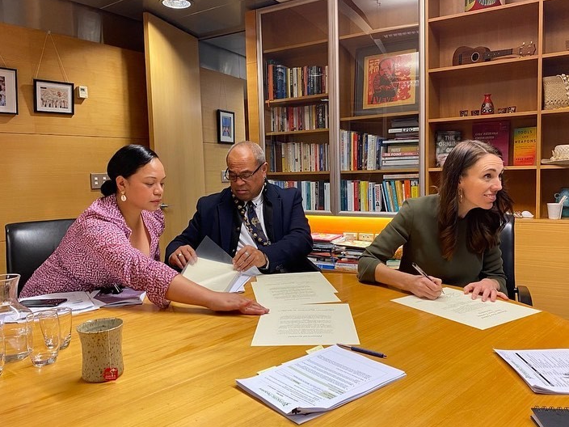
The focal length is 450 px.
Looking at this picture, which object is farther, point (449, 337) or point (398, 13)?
point (398, 13)

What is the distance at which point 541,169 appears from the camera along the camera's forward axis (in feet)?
9.42

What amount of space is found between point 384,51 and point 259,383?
8.93 ft

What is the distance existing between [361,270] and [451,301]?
1.24ft

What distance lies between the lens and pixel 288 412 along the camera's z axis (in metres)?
0.80

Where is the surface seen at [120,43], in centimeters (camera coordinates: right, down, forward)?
(-138, -142, 377)

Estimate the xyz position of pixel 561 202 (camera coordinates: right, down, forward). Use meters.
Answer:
(1.66, -0.07, 2.68)

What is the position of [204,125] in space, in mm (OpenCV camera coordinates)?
(-765, -835, 4281)

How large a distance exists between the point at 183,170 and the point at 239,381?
3.05 meters

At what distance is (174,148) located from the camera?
3.67 m

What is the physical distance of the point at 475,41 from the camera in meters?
3.03

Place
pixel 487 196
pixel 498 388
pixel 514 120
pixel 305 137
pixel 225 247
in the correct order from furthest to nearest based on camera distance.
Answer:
pixel 305 137
pixel 514 120
pixel 225 247
pixel 487 196
pixel 498 388

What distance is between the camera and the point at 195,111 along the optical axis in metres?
3.98

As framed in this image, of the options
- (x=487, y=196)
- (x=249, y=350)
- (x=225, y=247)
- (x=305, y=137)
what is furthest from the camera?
(x=305, y=137)

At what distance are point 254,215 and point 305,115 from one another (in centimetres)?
136

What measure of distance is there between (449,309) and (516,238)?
1611 millimetres

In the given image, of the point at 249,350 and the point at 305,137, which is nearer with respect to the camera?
the point at 249,350

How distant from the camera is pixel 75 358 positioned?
1.07 metres

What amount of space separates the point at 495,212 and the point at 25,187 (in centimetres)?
288

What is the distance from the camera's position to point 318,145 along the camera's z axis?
3.37 m

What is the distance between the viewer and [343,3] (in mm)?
3176

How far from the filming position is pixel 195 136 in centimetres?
398
